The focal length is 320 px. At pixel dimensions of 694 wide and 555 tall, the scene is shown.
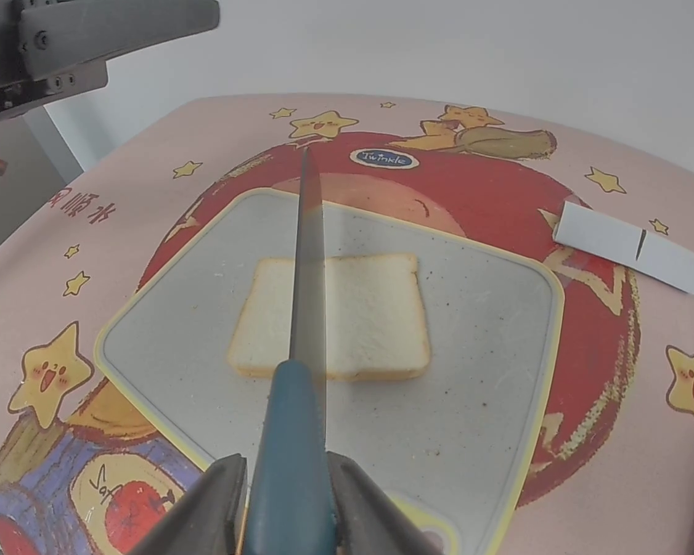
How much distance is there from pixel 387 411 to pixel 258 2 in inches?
20.82

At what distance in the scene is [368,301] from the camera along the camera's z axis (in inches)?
6.82

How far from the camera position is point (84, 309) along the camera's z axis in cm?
20.1

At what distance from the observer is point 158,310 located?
0.193 meters

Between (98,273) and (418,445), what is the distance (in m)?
0.278

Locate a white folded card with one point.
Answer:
(630,247)

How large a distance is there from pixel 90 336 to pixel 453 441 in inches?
9.52

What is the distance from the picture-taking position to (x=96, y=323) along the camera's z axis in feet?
0.628

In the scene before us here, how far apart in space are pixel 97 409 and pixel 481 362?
0.222m

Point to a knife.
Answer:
[303,255]

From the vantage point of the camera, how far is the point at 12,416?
13.8 cm

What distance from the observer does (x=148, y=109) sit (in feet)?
2.003

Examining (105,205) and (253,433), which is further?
(105,205)

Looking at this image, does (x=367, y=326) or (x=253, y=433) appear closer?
(x=253, y=433)

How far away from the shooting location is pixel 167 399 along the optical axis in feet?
0.496

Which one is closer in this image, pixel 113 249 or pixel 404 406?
pixel 404 406

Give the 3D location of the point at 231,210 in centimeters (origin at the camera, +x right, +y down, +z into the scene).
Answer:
(-9.8, -5.9, 26.0)

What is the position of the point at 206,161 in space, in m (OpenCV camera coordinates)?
(-0.159, -0.138, 0.337)

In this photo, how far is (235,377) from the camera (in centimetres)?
16.0
